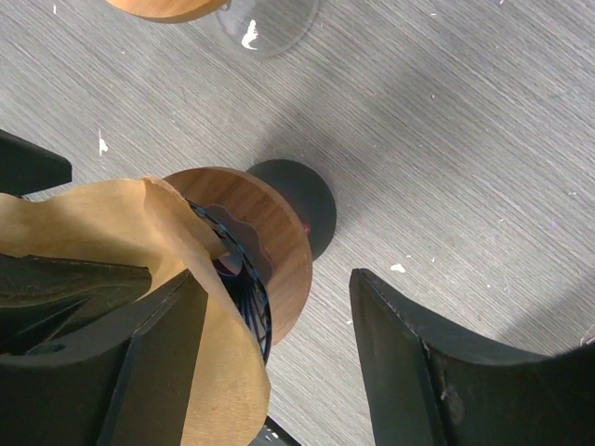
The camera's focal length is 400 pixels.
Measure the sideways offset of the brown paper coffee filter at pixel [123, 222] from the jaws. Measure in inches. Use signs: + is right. -1.9
